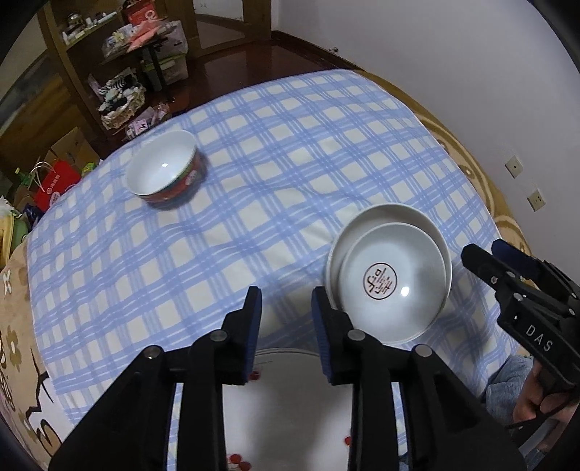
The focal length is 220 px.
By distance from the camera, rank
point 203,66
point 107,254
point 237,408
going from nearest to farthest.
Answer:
point 237,408 < point 107,254 < point 203,66

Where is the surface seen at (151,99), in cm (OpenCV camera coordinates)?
(-80.1, -80.7, 95.8)

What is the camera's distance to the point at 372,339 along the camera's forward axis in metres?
0.073

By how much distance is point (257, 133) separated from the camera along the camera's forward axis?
31.7 centimetres

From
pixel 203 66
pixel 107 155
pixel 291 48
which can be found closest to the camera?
pixel 107 155

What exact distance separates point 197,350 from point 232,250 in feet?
0.607

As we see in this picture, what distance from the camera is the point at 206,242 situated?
251 millimetres

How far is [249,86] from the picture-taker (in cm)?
111.1

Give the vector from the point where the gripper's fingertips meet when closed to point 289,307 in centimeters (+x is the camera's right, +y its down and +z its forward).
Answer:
(0.3, 4.1, 9.9)

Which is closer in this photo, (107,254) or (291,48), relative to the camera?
(107,254)

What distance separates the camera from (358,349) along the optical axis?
0.071 meters

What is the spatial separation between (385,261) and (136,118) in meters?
1.205

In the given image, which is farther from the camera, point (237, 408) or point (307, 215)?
point (307, 215)

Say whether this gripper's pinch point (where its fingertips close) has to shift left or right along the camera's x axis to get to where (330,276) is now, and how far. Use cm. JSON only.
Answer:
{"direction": "right", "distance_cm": 3.7}

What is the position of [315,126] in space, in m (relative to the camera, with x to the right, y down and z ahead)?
(0.044, -0.172, 0.322)

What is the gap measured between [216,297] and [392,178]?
281 mm

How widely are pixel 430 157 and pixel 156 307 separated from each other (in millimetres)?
470

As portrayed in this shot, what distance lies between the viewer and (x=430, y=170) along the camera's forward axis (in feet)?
0.987

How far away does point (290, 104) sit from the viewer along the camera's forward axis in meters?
0.342

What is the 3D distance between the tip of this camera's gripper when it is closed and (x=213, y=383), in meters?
0.080

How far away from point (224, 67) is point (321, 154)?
150.8 cm

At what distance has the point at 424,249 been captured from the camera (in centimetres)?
20.2

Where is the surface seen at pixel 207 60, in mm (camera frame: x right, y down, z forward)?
(-633, -1389, 1277)

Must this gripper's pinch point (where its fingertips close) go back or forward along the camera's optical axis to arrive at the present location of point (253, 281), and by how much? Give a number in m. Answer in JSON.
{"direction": "forward", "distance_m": 0.106}

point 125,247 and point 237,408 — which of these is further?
point 125,247

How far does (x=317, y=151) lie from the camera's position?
0.998 feet

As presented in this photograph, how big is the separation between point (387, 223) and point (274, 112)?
0.859ft
